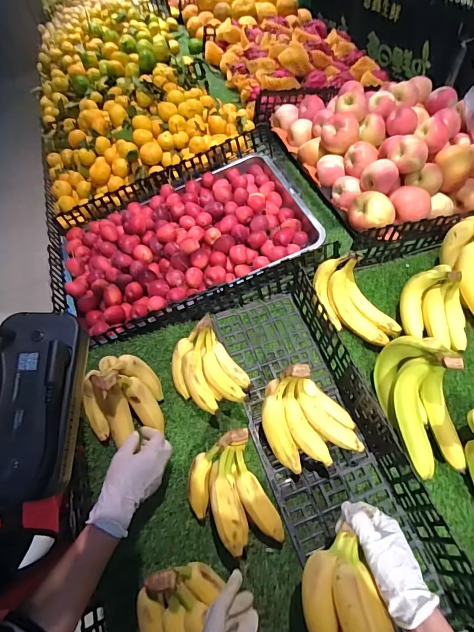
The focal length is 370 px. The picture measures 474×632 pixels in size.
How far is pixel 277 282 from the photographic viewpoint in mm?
794

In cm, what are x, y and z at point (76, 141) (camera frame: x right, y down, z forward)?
(-46.9, -51.1, 108.4)

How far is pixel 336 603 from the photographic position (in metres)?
0.419

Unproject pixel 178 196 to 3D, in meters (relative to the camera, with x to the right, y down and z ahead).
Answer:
(-0.152, -0.311, 0.967)

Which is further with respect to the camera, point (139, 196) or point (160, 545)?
point (139, 196)

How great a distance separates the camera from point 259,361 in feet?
2.458

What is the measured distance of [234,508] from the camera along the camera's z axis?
52.7 centimetres

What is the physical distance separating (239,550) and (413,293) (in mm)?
562

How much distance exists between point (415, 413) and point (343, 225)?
18.52 inches

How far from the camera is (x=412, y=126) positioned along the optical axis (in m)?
0.935

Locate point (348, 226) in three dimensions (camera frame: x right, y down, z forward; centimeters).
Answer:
(26.4, -21.3, 87.7)

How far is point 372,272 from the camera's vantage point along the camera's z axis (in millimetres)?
846

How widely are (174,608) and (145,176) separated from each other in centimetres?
94.4

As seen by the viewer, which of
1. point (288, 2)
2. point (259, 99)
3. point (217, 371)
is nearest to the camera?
point (217, 371)

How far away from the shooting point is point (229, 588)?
439 millimetres

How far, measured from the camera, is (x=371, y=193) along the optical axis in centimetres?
83.1

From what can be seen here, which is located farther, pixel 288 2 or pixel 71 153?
pixel 288 2

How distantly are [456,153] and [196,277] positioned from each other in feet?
2.210

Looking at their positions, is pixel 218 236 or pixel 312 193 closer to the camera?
pixel 218 236

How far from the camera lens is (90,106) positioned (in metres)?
1.196

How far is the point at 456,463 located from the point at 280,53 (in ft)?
4.186

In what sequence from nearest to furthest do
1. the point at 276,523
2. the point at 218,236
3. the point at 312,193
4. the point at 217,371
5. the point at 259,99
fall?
the point at 276,523, the point at 217,371, the point at 218,236, the point at 312,193, the point at 259,99

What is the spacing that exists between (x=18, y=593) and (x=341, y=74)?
156.8 centimetres
